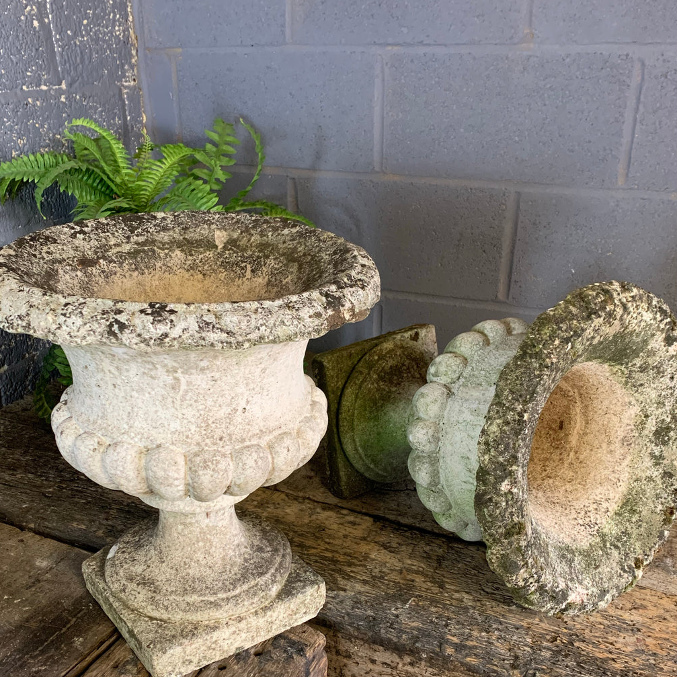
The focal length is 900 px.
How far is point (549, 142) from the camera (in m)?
1.490
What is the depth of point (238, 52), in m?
1.650
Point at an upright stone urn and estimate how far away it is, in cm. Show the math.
Position in the image: (187, 403)
Edges: (166, 216), (216, 657)
Size in pixels = sqrt((216 - 166)^2 + (657 - 216)^2) = 444 px
True size ≈ 49.9 cm
Depth = focal length * true size / size in pixels = 900 * 49.9 / 444 = 101.1 cm
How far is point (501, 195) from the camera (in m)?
1.554
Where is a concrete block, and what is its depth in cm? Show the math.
Position in the image: (507, 114)
Edges: (386, 114), (623, 116)
Size in pixels = sqrt((623 - 386)^2 + (116 - 114)^2) = 237 px
True size ≈ 39.4 cm
Depth = focal length * true size / size in pixels = 900 * 39.4 / 237 = 149.6 cm
